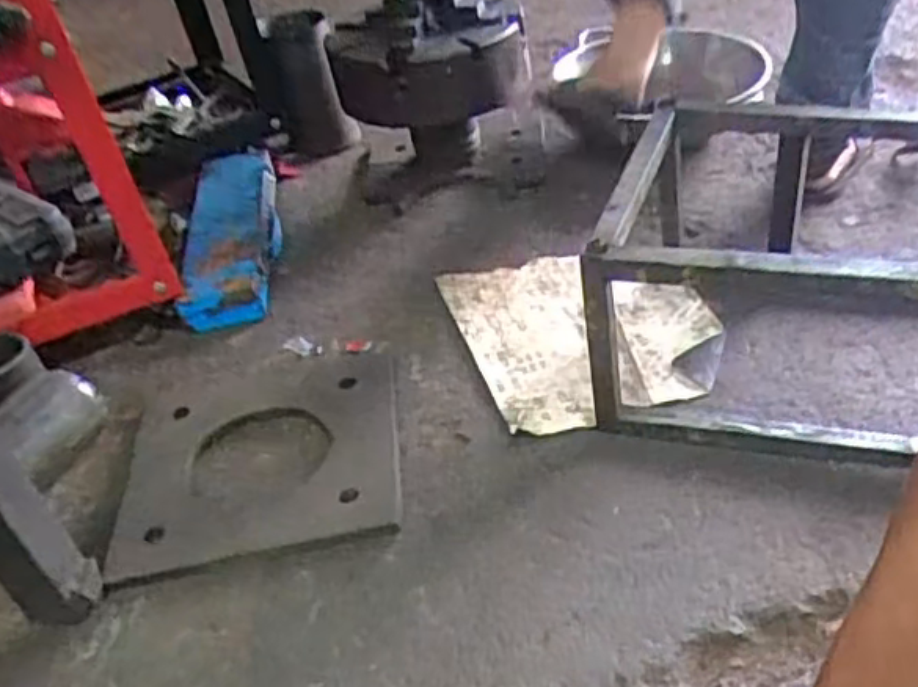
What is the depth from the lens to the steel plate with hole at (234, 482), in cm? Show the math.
Edge pixels: (124, 490), (398, 433)
Physical size across the view ≈ 32.0 cm
Size in pixels = sqrt((398 - 124)^2 + (490 - 433)^2) = 280 px
Focal length ≈ 920 px
Depth = focal length * physical size / size in pixels = 920 * 32.0 / 280 = 105.1 cm
